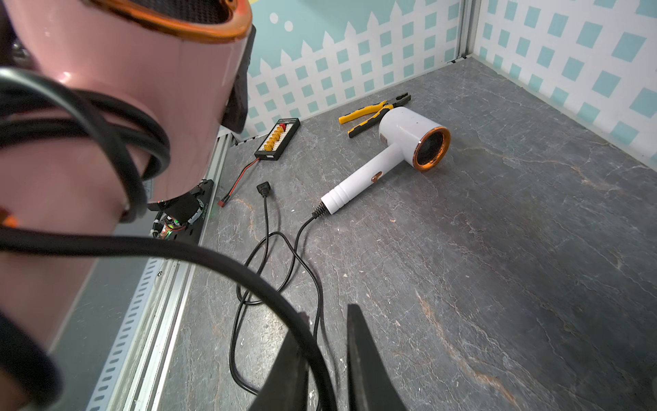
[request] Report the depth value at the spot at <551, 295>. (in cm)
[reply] The distance from the camera to the spot at <551, 295> is 25.5cm.
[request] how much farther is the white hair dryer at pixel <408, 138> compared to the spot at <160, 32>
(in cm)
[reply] How much farther the white hair dryer at pixel <408, 138> is than the spot at <160, 32> from the camera: 31.1cm.
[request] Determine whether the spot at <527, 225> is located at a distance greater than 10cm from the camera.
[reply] Yes.
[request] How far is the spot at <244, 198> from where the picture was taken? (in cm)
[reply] From the viewpoint of this photo, the spot at <244, 198> is 51.8cm away.
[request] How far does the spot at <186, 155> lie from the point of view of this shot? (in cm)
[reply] The distance between the camera and the spot at <186, 155> comes out to 10.6cm.
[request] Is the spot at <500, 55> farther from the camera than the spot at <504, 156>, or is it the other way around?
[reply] Between the spot at <500, 55> and the spot at <504, 156>, the one lying at greater depth is the spot at <500, 55>.
